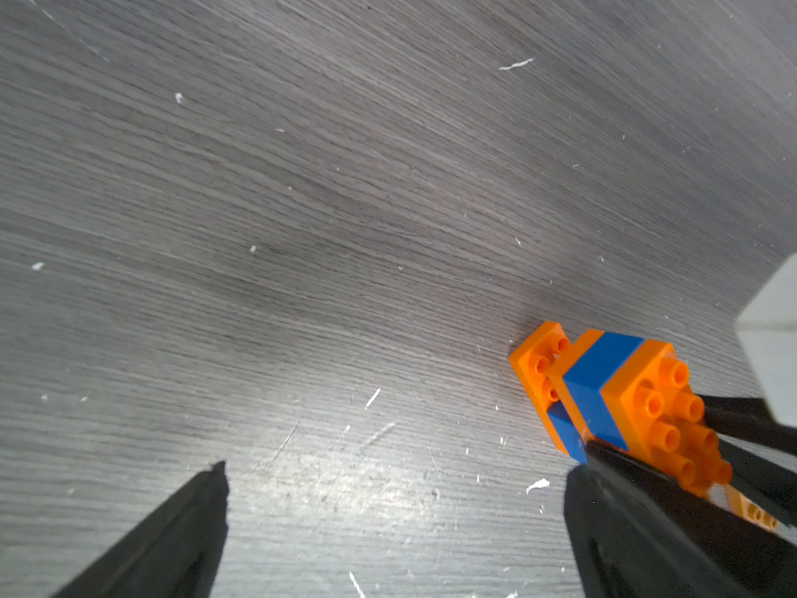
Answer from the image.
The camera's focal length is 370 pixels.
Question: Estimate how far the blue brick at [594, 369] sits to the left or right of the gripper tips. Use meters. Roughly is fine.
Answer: 0.09 to the right

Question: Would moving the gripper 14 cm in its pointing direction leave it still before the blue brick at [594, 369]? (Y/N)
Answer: N

